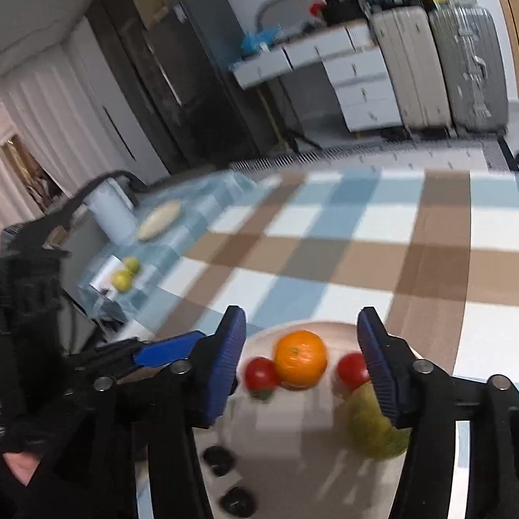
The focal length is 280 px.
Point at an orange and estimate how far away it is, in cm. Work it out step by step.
Position in the image: (299, 352)
Endpoints: (273, 359), (327, 359)
Apparent span = 327 - 273 = 54 px
Physical span: about 3.8 cm
Depth = focal length * physical span / apparent span = 280 * 3.8 / 54 = 19.7 cm
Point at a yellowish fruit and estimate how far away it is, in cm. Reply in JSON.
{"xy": [123, 280], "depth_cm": 59.5}
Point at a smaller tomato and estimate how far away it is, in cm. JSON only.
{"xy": [262, 378], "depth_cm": 18.4}
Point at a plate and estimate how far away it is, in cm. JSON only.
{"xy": [297, 463], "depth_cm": 14.8}
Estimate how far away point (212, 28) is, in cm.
146.1
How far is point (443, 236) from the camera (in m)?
0.258
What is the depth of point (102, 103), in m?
2.290
